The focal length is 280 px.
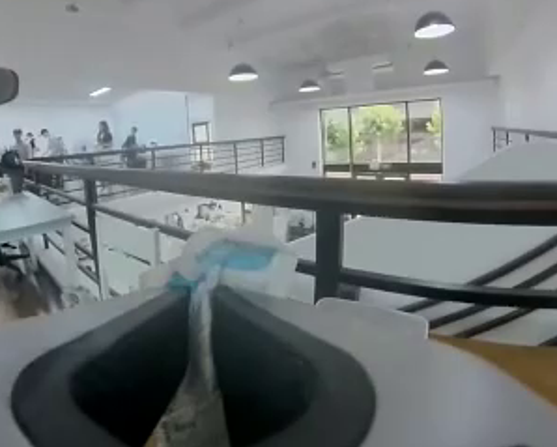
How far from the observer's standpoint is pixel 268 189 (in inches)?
30.75

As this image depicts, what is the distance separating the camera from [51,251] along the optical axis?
2.406 m

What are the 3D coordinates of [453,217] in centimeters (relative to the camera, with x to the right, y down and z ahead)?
(35.8, 0.3, 57.5)

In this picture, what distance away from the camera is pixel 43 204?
155.5 centimetres

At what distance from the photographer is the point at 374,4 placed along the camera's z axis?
4.387 metres

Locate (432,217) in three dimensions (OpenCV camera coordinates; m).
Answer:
(0.324, 0.000, 0.598)

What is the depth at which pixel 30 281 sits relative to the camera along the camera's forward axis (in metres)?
1.986

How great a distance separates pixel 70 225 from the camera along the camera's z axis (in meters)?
1.384

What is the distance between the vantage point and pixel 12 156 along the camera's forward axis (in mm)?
1866

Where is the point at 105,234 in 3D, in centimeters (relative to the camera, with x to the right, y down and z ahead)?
(-70.4, 7.8, 104.6)

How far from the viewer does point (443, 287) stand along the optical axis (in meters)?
0.638

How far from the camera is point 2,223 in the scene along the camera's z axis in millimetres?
1123

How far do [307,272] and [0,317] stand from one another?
221.5cm
